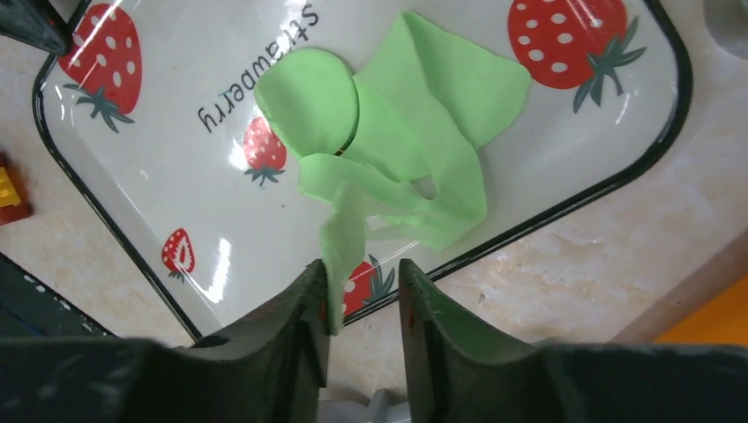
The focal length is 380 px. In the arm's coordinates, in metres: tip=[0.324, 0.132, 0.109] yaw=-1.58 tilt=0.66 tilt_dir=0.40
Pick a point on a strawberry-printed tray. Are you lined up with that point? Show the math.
Strawberry-printed tray: pixel (167, 150)
Where the gripper would land, going straight down: (404, 218)
Gap right in the image ≈ -0.178 m
Gap up in the image ≈ 0.030 m
Image right, in the arm's axes = (cos(yaw), sin(yaw)) = (cos(-1.58), sin(-1.58)) = (-0.009, -1.000)
Image up, in the arm's axes = (-sin(yaw), cos(yaw)) = (1.000, -0.009)
Move = gap right · image right + gap up · image up = -0.178 · (-0.009, -1.000) + 0.030 · (1.000, -0.009) = (0.032, 0.178) m
Target = tip + move = (0.324, 0.132) + (0.032, 0.178) = (0.356, 0.310) m
Distance to move = √(0.032² + 0.178²) = 0.181 m
Lined up (within 0.02 m)? 0.181 ≥ 0.02, so no
